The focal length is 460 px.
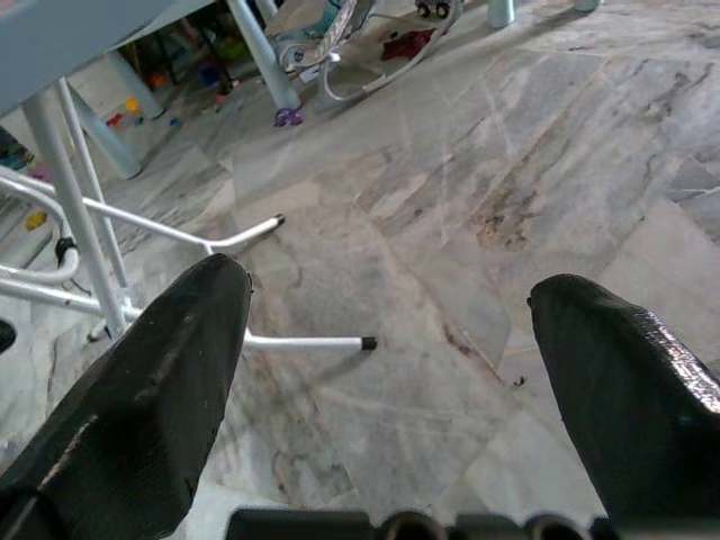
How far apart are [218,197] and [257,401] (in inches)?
28.63

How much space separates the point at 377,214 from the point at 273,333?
0.381 meters

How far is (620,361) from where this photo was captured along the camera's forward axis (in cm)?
7.0

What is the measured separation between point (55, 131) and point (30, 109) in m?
0.031

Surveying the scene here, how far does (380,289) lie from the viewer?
987 millimetres

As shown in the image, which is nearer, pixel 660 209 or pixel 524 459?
pixel 524 459

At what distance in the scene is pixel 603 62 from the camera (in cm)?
120.7

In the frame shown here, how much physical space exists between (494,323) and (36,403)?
3.643 feet

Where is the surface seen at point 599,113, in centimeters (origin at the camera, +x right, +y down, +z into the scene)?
(57.8, -36.8, 109.5)

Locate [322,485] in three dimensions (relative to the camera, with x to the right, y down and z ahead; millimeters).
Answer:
(-63, 377, 784)

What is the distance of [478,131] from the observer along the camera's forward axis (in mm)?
1199

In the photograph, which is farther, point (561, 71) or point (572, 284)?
point (561, 71)

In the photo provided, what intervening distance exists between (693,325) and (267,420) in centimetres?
76.5

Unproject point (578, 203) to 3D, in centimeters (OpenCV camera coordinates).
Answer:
(46.0, -13.1, 95.3)

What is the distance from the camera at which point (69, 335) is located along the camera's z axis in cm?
124.8

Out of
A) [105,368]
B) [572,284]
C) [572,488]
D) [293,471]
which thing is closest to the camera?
[105,368]

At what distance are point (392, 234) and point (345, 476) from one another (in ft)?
1.748

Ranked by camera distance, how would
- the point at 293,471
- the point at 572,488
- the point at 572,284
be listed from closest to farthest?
the point at 572,284 → the point at 572,488 → the point at 293,471

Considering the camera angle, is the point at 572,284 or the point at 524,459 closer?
the point at 572,284

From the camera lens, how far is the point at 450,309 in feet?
2.952

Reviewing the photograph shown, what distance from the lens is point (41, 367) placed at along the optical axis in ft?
3.963

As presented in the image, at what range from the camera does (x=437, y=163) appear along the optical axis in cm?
117.2

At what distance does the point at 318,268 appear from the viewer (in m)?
1.087
